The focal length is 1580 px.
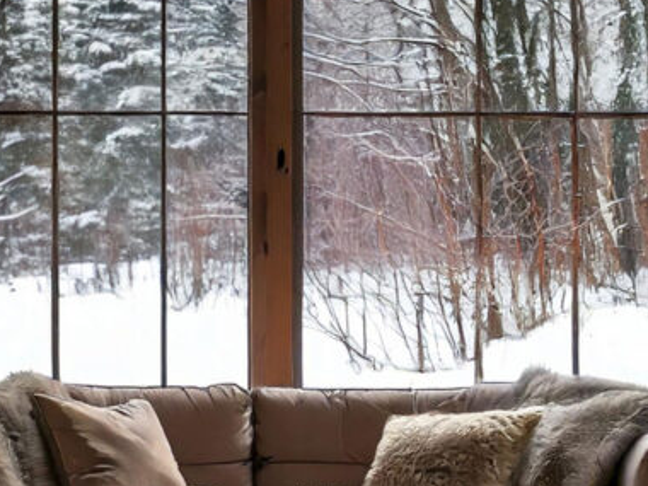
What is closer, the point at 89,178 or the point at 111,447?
the point at 111,447

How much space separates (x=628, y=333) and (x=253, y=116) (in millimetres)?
1456

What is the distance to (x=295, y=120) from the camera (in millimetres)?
5294

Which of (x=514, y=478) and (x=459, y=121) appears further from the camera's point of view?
(x=459, y=121)

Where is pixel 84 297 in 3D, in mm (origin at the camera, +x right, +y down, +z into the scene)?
(-799, 182, 5250)

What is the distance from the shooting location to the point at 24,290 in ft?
17.2

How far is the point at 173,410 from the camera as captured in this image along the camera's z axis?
15.7 feet

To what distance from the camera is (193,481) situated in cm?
469

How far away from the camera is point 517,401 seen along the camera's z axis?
4.79 metres

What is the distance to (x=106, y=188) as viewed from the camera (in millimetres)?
5261

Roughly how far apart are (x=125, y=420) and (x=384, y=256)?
3.85 ft

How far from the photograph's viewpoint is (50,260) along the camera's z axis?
5.24 metres

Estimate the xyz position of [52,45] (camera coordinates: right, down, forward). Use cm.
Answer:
(-91, -66, 526)

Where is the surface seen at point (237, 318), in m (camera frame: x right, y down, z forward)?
(-0.29, 0.25, 5.30)

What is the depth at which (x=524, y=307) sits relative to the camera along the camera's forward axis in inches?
210

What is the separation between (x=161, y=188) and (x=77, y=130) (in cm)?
34

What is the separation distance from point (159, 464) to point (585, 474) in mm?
1202

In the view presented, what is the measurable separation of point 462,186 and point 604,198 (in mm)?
478

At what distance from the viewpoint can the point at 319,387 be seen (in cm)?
508

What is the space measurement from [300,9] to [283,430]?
1.45 m
